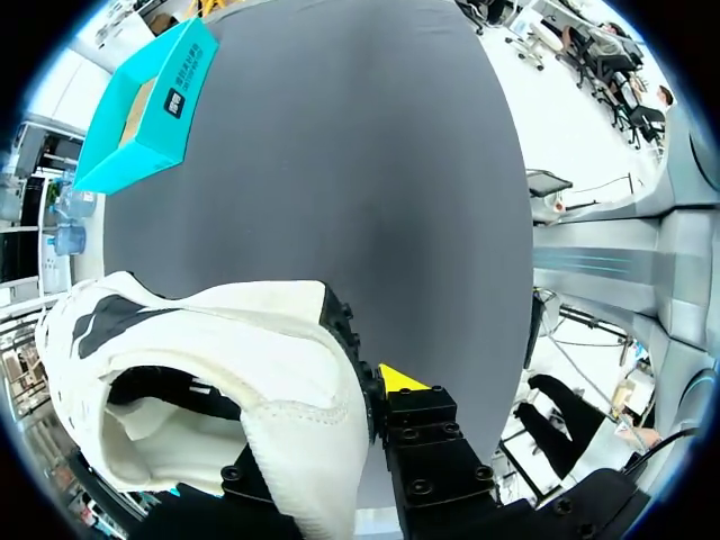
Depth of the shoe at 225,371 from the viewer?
About 6.0 centimeters

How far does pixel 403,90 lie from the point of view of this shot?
About 32.9 centimeters

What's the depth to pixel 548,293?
About 75.0 centimeters

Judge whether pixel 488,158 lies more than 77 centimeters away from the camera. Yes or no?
No

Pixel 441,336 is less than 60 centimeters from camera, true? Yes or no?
Yes

